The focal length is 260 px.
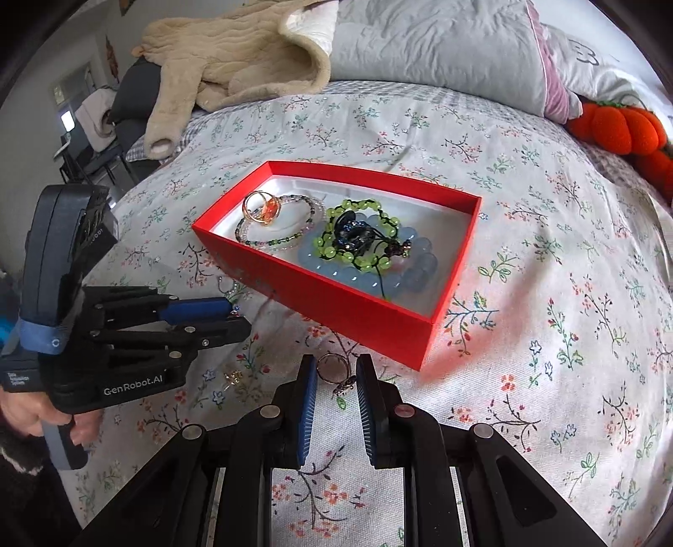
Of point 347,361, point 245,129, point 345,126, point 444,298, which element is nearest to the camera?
point 444,298

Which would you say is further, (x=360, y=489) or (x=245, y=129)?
(x=245, y=129)

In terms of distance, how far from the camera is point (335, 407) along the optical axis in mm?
128

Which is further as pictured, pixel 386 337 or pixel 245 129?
pixel 245 129

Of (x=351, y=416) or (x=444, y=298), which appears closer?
(x=444, y=298)

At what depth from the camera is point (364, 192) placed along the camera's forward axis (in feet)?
0.547

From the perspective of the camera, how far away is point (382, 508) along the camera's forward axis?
9.5 centimetres

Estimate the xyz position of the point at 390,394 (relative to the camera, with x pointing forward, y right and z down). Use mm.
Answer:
(91, 20, 37)

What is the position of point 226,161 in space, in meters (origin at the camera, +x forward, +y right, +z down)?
(0.350, -0.180, -0.218)

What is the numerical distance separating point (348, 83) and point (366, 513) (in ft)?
2.573

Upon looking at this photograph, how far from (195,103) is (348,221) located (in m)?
1.039

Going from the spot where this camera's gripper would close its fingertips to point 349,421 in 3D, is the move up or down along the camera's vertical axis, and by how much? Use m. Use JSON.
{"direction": "down", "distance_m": 0.029}

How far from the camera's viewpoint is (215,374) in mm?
157

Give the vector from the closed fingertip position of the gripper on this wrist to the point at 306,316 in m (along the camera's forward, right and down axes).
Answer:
(0.038, -0.021, -0.023)

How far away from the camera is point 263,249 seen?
159 millimetres

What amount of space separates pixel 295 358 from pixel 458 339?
3.91 inches

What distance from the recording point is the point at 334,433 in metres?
0.123

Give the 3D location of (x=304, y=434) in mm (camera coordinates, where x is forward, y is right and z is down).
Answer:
(73, -11, 43)

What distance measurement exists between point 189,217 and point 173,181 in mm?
142

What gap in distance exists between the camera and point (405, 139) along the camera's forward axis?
1.026ft

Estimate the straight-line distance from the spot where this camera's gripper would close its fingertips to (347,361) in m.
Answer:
0.014

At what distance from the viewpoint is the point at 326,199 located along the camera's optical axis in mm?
181

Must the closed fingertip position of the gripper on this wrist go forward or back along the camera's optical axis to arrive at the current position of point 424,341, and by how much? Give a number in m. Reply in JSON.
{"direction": "back", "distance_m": 0.025}

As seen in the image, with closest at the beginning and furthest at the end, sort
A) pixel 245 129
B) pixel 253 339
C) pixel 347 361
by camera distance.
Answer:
1. pixel 347 361
2. pixel 253 339
3. pixel 245 129

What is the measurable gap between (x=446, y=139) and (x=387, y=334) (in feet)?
1.049

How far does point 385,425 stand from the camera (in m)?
0.073

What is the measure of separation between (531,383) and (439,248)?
0.326ft
